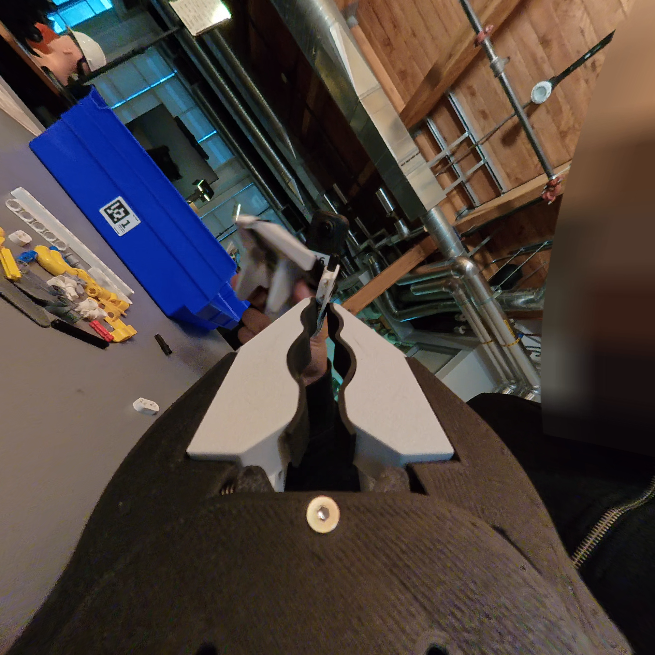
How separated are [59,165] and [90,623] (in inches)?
18.24

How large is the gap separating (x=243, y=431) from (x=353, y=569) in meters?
0.038

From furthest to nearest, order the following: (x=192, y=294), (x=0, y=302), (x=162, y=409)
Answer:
1. (x=192, y=294)
2. (x=162, y=409)
3. (x=0, y=302)

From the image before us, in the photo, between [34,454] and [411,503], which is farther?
[34,454]

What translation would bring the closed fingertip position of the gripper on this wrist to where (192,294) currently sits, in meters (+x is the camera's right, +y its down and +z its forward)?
(-0.160, -0.025, 0.173)

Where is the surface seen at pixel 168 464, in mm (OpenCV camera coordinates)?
(-36, 31, 62)

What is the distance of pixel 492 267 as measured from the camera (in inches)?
133.25

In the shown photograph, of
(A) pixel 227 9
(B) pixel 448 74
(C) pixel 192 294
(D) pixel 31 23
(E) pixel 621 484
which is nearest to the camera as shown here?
(E) pixel 621 484

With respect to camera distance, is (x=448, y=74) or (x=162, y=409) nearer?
(x=162, y=409)

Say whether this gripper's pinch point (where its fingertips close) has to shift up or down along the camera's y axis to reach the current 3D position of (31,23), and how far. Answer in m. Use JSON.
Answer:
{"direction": "up", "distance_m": 1.712}

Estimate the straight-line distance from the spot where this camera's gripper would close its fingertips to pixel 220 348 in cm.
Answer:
36.6

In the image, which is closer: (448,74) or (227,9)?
(227,9)

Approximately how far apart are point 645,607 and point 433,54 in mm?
3609

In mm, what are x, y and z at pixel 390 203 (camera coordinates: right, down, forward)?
(678, -1328, 2943)

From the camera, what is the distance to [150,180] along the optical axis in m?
0.327

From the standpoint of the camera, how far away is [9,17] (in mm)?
1495

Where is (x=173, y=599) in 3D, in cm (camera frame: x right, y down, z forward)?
(-2.3, 4.0, 4.1)

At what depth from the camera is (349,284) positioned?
495.3 centimetres

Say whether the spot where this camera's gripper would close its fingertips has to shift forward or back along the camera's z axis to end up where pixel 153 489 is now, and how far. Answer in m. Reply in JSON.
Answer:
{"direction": "back", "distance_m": 0.095}

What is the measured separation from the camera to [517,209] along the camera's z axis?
214.3 cm

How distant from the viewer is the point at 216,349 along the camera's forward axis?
43.8 cm

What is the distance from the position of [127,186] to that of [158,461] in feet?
1.263

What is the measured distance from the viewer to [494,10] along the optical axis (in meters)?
1.696

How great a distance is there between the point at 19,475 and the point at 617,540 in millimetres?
321

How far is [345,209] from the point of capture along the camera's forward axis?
4571 mm

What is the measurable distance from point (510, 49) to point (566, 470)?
306.8 centimetres

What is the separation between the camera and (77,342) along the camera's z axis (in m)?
0.152
